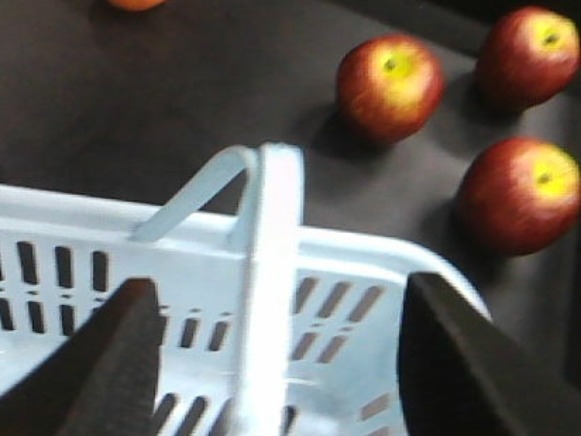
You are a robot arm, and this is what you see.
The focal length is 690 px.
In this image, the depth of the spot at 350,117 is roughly 51.4 cm.
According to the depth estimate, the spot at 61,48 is 53.0 cm from the camera.
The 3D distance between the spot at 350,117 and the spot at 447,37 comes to 16.7 cm.
